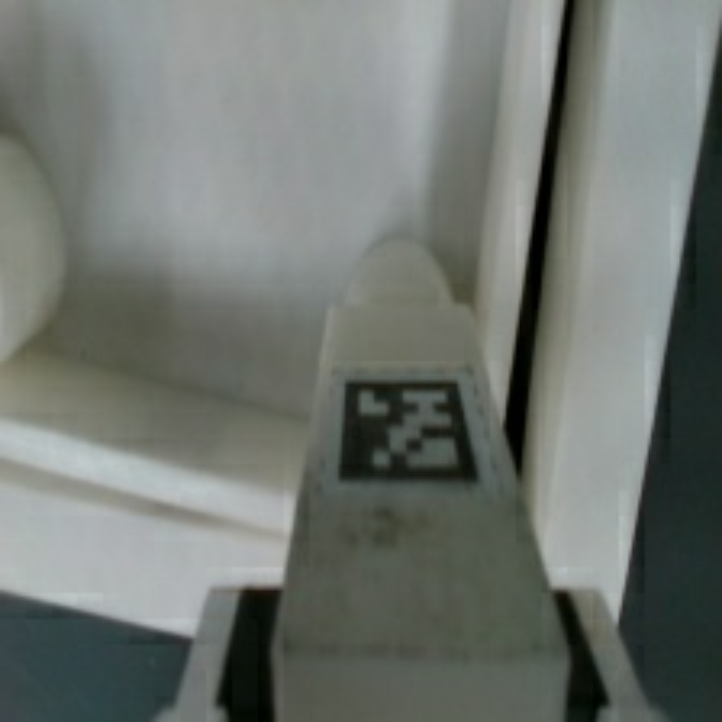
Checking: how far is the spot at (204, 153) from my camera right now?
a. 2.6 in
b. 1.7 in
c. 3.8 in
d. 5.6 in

d

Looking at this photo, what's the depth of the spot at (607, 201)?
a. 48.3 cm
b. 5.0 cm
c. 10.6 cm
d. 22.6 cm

c

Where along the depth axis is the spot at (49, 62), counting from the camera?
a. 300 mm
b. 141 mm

b

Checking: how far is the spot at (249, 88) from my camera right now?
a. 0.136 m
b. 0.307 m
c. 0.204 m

a

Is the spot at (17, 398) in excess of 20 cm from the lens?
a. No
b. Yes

a

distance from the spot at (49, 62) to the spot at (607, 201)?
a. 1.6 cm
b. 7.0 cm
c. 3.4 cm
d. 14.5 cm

d

